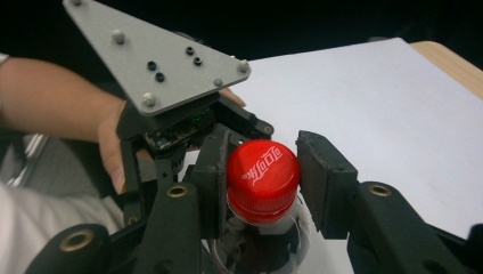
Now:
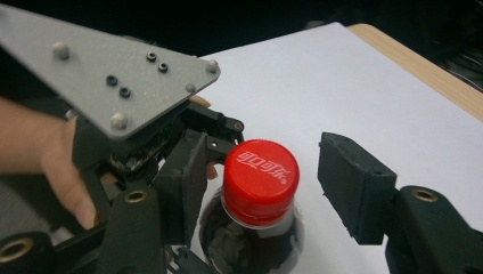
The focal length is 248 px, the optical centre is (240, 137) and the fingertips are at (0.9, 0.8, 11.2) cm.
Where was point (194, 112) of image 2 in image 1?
[227, 109]
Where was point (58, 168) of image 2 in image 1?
[107, 136]
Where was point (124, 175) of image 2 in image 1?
[154, 152]
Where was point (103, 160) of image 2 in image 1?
[139, 135]
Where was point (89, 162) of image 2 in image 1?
[128, 135]
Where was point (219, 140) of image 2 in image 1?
[246, 139]
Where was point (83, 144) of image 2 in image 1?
[127, 119]
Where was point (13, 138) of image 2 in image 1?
[86, 109]
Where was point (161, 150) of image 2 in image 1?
[190, 137]
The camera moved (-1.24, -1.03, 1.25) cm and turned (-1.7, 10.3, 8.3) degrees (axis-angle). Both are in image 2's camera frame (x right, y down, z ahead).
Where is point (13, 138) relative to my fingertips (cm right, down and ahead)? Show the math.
Match in image 1: (86, 109)
Lens distortion: small
Without the rotation = (86, 109) rotated by (1.7, -10.3, -8.3) degrees = (12, 126)
Shift in y = 126 − 138 = -12 px
Pixels from centre = 126 − 137 = -11 px
Depth = (focal length × move down − pixels from centre × move ahead) / shift = (248 × (-1.03) − (-11) × 1.25) / (-12) = (-255.44 − (-13.75)) / (-12) = -241.69 / (-12) = 20.1 cm
Right of the camera ≈ -18.6 cm
Down from the camera ≈ 0.1 cm
From the fingertips = (right, down, depth) − fingertips = (-18.6, 0.1, 20.1) − (0.9, 0.8, 11.2) = (-19.5, -0.7, 8.9) cm
Would closing now pinch that exact spot? no
